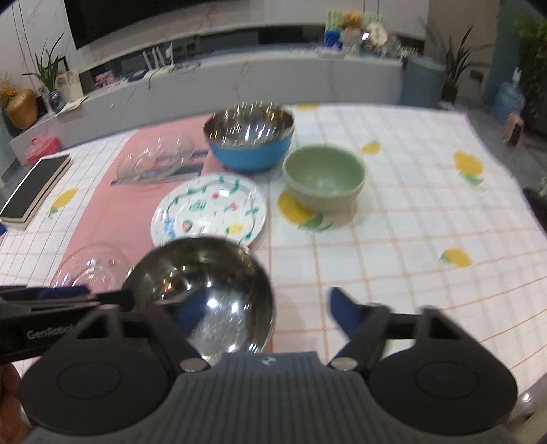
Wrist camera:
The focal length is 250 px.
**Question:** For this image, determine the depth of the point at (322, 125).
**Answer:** 45 centimetres

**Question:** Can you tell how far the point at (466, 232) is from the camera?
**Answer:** 28 centimetres

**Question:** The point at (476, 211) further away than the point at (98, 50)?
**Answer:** No

